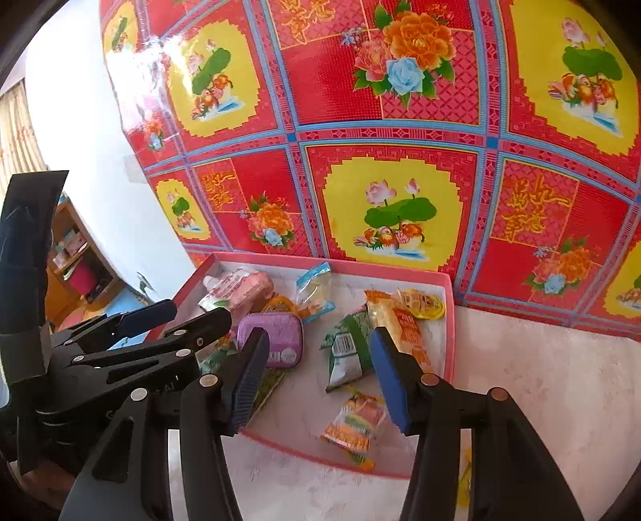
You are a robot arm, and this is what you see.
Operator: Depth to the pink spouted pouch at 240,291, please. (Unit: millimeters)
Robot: 238
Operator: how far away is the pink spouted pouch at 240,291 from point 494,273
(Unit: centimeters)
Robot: 24.0
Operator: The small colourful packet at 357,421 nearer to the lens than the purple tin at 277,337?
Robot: yes
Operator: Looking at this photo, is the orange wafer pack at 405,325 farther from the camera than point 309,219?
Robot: no
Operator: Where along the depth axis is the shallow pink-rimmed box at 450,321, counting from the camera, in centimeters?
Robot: 17.3
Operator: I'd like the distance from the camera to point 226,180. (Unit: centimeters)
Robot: 23.4
